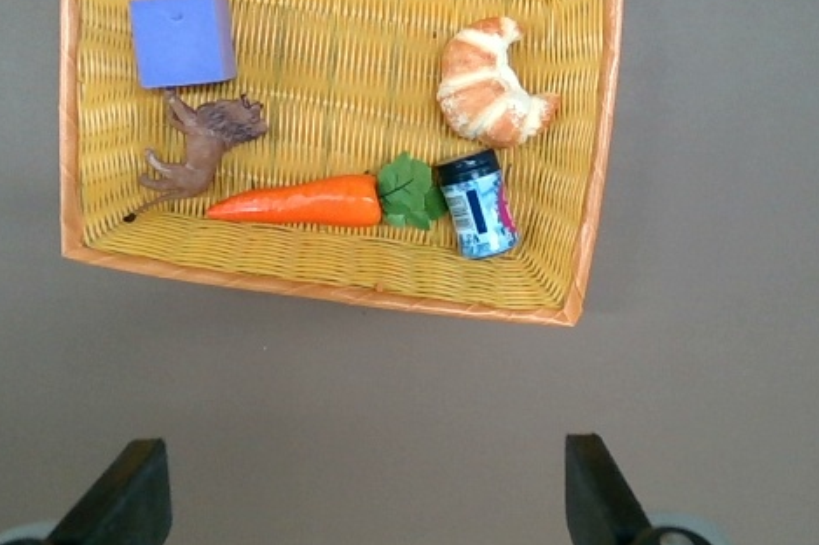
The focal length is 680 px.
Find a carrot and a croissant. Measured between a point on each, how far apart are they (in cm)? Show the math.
Carrot: at (337, 201), depth ≈ 52.0 cm
Croissant: at (486, 102), depth ≈ 49.9 cm
Difference across the image ≈ 13.4 cm
Depth difference = 52.0 − 49.9 = 2.1 cm
Distance = √(difference across the image² + depth difference²) = √(13.4² + 2.1²) = 13.6 cm
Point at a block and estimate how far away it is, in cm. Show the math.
Pixel: (178, 30)
Opposite edges: (135, 44), (230, 35)
Size in the image = √((230 − 135)² + (44 − 35)²) = 95 px
True size ≈ 6.6 cm
Distance = focal length × true size ÷ size in the image = 680 × 6.6 ÷ 95 = 47.2 cm
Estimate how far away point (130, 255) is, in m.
0.50
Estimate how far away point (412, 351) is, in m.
0.57
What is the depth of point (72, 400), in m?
0.58
